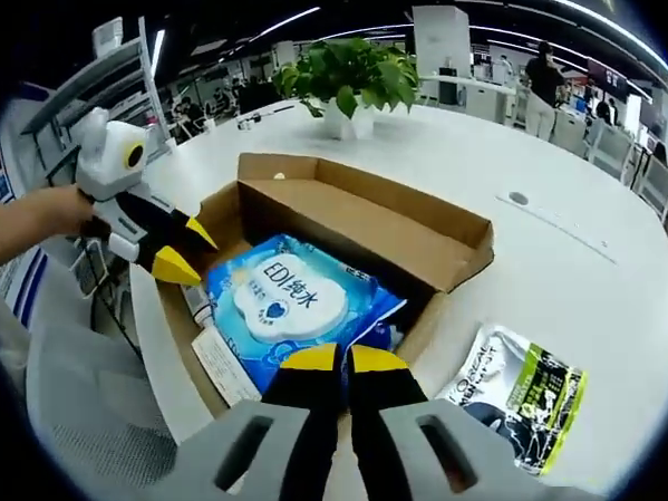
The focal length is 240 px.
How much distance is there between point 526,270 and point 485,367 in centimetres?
14.8

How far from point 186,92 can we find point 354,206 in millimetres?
6859

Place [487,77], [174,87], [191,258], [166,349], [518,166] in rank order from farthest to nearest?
[174,87] > [487,77] > [518,166] > [191,258] > [166,349]

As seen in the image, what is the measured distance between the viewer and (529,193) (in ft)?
1.080

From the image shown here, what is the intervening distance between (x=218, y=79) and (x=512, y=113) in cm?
641.8

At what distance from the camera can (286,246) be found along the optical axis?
0.755 feet

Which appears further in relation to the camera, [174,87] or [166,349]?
[174,87]

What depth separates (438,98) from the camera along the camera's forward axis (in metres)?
3.592

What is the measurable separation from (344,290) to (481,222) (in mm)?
186

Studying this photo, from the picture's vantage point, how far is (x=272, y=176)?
1.114 ft

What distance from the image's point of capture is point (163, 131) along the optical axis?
53.19 inches

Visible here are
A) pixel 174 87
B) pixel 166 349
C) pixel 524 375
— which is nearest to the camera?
pixel 524 375

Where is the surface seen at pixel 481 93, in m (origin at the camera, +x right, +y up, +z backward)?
(1.732, 1.857, -1.909)

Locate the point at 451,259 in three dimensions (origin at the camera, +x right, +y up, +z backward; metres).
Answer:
(0.105, -0.009, -0.192)

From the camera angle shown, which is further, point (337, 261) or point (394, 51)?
point (394, 51)

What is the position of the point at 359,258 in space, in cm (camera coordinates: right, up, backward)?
(2.0, -0.6, -18.3)

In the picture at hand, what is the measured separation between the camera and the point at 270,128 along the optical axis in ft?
2.757

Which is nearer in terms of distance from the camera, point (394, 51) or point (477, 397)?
point (477, 397)

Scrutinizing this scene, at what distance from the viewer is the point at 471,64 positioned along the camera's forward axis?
10.482ft

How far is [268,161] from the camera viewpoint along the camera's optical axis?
32.4 centimetres

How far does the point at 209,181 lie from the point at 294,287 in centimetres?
52.5

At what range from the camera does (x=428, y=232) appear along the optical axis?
0.260 m

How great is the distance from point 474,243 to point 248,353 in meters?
0.259
